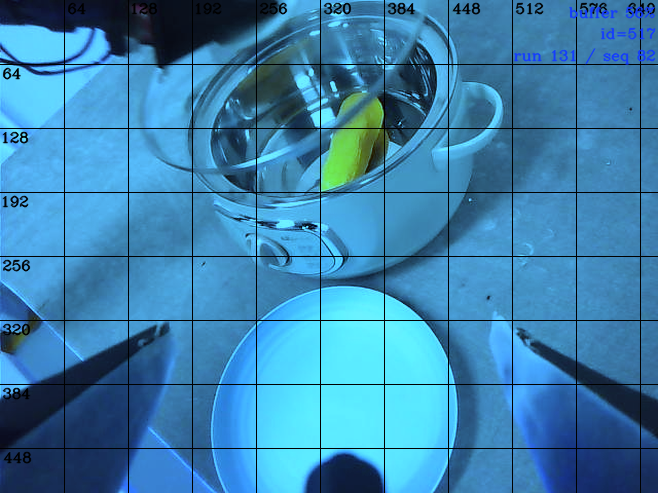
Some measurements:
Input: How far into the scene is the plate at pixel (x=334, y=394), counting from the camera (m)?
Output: 0.384 meters or so.
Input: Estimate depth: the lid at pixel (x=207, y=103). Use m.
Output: 0.434 meters, roughly.
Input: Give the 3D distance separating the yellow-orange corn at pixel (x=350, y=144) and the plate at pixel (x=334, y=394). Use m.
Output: I'd say 0.218 meters.
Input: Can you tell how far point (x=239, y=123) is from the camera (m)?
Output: That's 0.456 meters.
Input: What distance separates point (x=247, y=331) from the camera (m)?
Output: 0.450 meters, roughly.
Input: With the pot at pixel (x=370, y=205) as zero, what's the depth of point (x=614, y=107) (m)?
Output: That's about 0.107 meters.
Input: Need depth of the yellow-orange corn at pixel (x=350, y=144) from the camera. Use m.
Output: That's 0.416 meters.
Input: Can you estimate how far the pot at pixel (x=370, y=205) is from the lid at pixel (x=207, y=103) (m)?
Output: ~0.203 meters
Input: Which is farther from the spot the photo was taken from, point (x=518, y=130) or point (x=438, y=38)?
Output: Point (x=518, y=130) is more distant.
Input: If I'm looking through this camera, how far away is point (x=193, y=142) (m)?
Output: Around 0.413 meters.
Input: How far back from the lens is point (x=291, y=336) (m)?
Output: 0.422 meters or so.
